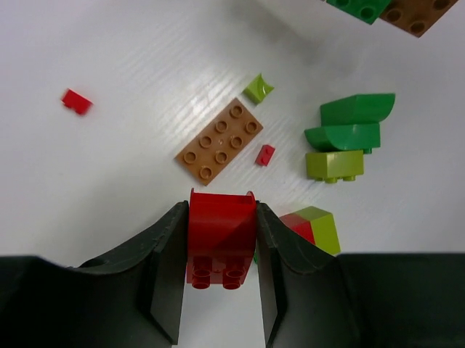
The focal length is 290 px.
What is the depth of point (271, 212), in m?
0.126
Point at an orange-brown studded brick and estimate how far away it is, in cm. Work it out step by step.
Location: (205, 156)
Edges: (190, 171), (249, 112)
Apparent span = √((249 - 190)² + (171 - 112)²) = 83 px
Real span ≈ 6.2 cm
Depth = focal length × real span / apparent span = 290 × 6.2 / 83 = 21.7 cm
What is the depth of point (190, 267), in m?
0.135
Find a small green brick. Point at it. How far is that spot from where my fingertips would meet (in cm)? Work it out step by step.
Where the fingertips would meet: at (222, 209), depth ≈ 14.9 cm
Small green brick: at (257, 90), depth ≈ 21.5 cm
Forward = object depth - fingertip depth = 21.5 - 14.9 = 6.6 cm
Right of the fingertips ≈ 2.4 cm
Down from the fingertips ≈ -8.2 cm
Distance = √(forward² + right² + down²) = √(6.6² + 2.4² + (-8.2)²) = 10.8 cm
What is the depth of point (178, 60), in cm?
20.8
